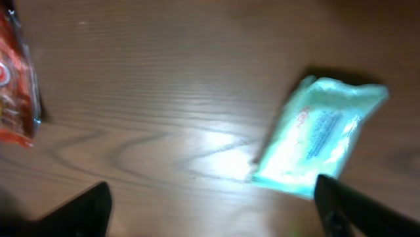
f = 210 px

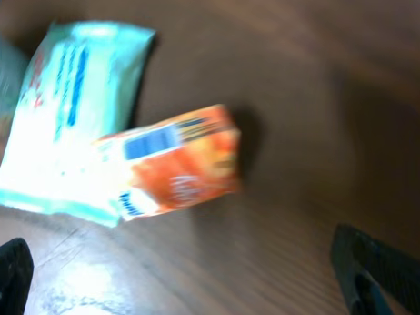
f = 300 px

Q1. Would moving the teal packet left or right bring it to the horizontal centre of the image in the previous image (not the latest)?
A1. Left.

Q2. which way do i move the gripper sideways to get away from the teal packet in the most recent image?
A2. Right.

